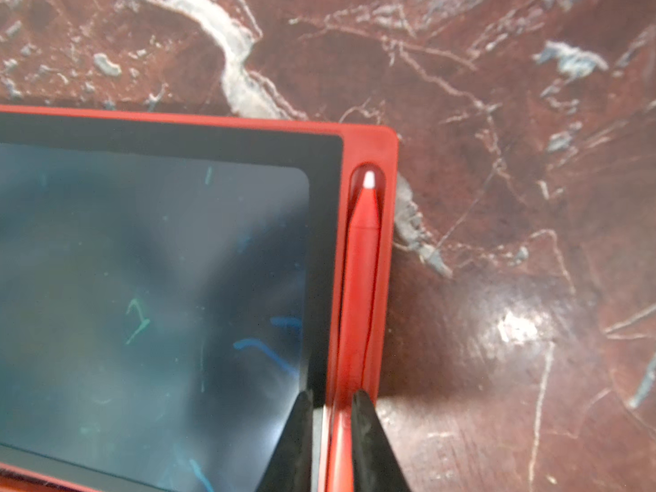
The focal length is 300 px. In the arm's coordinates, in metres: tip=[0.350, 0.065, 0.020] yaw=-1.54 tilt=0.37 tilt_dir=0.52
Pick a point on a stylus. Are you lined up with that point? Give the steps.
Stylus: at (362, 234)
Spot straight below the gripper: (333, 400)
Offset right in the picture ≈ 0.009 m
Offset up in the picture ≈ 0.052 m
Picture right, in the arm's axes = (cos(yaw), sin(yaw)) = (cos(-1.54), sin(-1.54)) = (0.031, -1.000)
Picture up, in the arm's axes = (-sin(yaw), cos(yaw)) = (1.000, 0.031)
Move = offset right · picture right + offset up · picture up = 0.009 · (0.031, -1.000) + 0.052 · (1.000, 0.031) = (0.052, -0.007) m
Goal = tip + move = (0.350, 0.065) + (0.052, -0.007) = (0.402, 0.058) m
Distance to move = √(0.052² + (-0.007)²) = 0.052 m
Lined up (within 0.02 m)? 0.052 ≥ 0.02, so no
